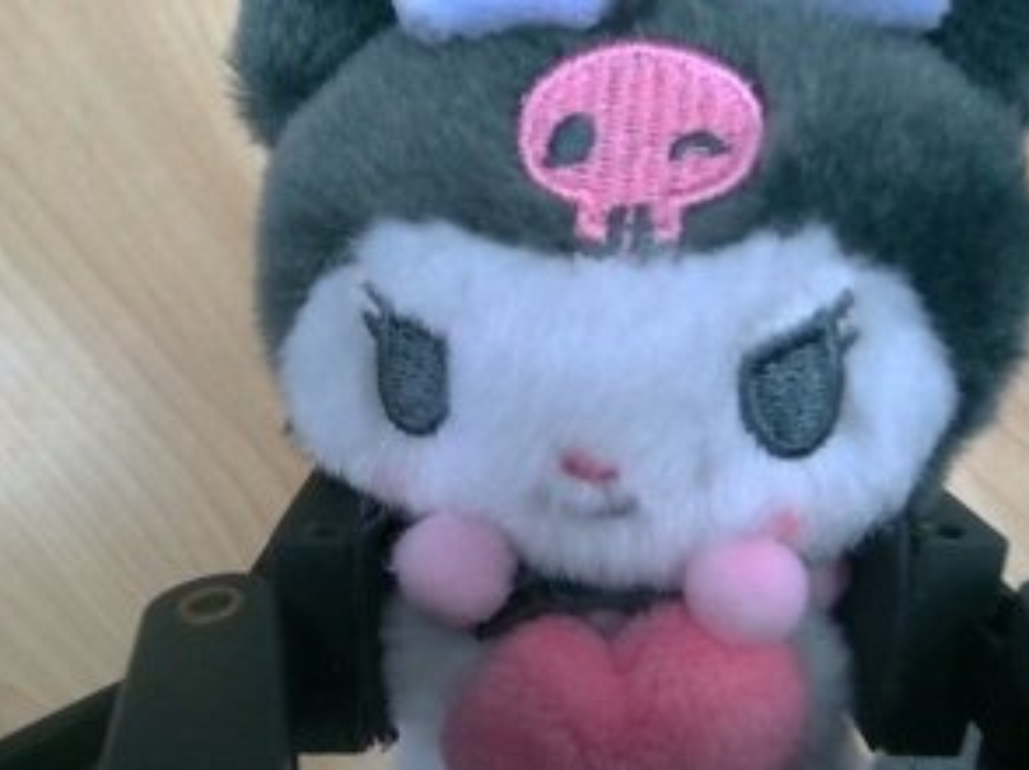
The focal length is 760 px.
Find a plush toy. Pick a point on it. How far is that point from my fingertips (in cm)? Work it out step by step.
Where the fingertips would meet: pixel (590, 463), depth: about 11.2 cm
Plush toy: pixel (652, 222), depth: about 6.3 cm
Ahead = object depth - fingertip depth = 6.3 - 11.2 = -4.9 cm
Right of the fingertips: about 0.1 cm
Down from the fingertips: about -2.3 cm
Straight-line distance = sqrt(ahead^2 + right^2 + down^2) = sqrt((-4.9)^2 + 0.1^2 + (-2.3)^2) = 5.4 cm
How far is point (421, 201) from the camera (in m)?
0.066
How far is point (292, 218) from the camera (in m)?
0.069
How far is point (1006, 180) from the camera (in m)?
0.062
